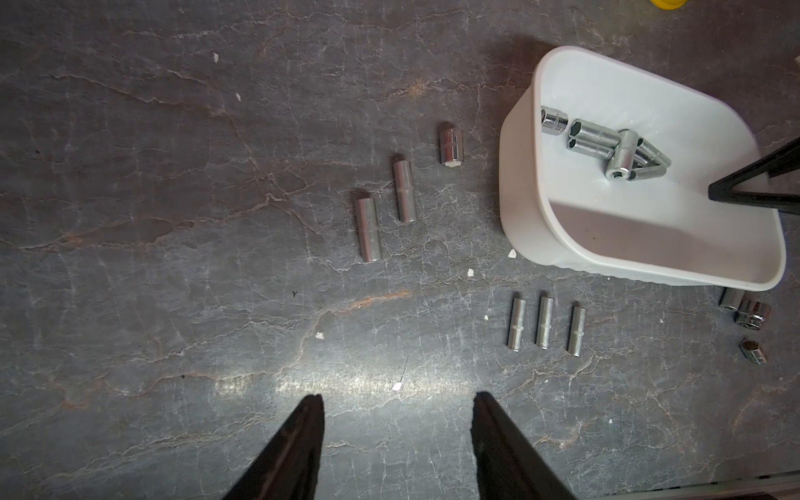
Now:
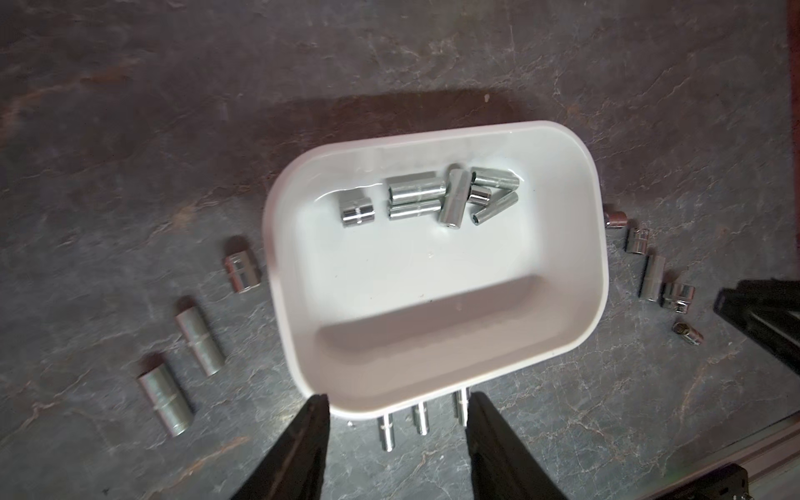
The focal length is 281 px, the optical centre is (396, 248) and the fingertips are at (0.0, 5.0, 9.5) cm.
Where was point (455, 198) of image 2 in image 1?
[630, 149]
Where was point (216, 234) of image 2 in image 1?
[434, 114]
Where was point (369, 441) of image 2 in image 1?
[496, 341]
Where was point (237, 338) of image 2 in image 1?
[425, 205]
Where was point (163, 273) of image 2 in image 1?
[390, 128]
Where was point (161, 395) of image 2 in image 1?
[371, 221]
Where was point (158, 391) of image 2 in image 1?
[370, 217]
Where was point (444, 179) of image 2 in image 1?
[618, 135]
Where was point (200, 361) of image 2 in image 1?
[404, 207]
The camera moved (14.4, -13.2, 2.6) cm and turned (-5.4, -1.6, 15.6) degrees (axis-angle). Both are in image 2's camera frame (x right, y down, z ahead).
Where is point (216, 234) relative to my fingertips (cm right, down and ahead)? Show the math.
In image 1: (434, 114)
Lens distortion: small
Without the rotation = (434, 114) rotated by (5.4, 1.6, -15.6) degrees = (401, 73)
Shift in x = 401 - 216 = 185 px
Pixels from centre = 401 - 396 = 5 px
Depth = (focal length × move right - pixels from centre × move ahead) / shift = (281 × 14.4 - 5 × 2.6) / 185 = (4046.4 - 13) / 185 = 4033.4 / 185 = 21.8 cm
Right of the camera = (x - centre x) × depth / focal length = (216 - 396) × 21.8 / 281 = -14.0 cm
Down from the camera = (y - centre y) × depth / focal length = (234 - 248) × 21.8 / 281 = -1.1 cm
Offset = (right, down, depth) - fingertips = (-14.0, -1.1, 21.8) - (0.0, 5.0, 9.5) = (-14.0, -6.1, 12.3) cm
Between the fingers? no
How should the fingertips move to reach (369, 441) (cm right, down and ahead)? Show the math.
In image 1: (496, 341)
Lens distortion: small
Without the rotation = (496, 341) rotated by (5.4, 1.6, -15.6) degrees = (520, 283)
Shift in y = 283 - 441 = -158 px
Pixels from centre = 283 - 248 = 35 px
Depth = (focal length × move down - pixels from centre × move ahead) / shift = (281 × (-13.2) - 35 × 2.6) / (-158) = (-3709.2 - 91) / (-158) = -3800.2 / (-158) = 24.1 cm
Right of the camera ≈ -2.3 cm
Down from the camera ≈ 15.6 cm
Offset = (right, down, depth) - fingertips = (-2.3, 15.6, 24.1) - (0.0, 5.0, 9.5) = (-2.3, 10.6, 14.6) cm
Between the fingers? no
